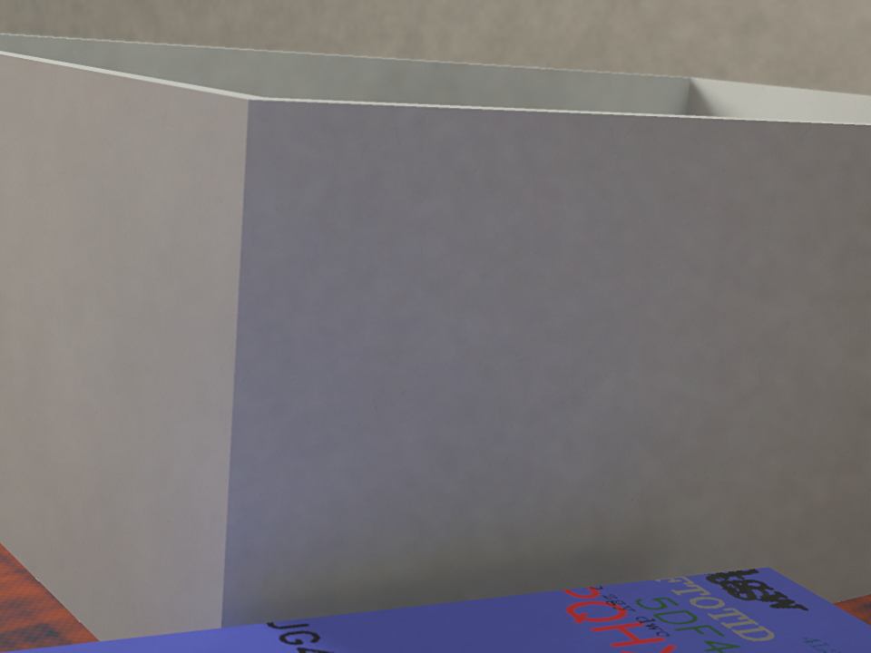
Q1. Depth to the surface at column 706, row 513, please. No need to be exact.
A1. 0.33 m

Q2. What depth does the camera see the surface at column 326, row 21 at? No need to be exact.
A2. 3.91 m

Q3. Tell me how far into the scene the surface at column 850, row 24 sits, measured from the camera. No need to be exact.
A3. 3.09 m

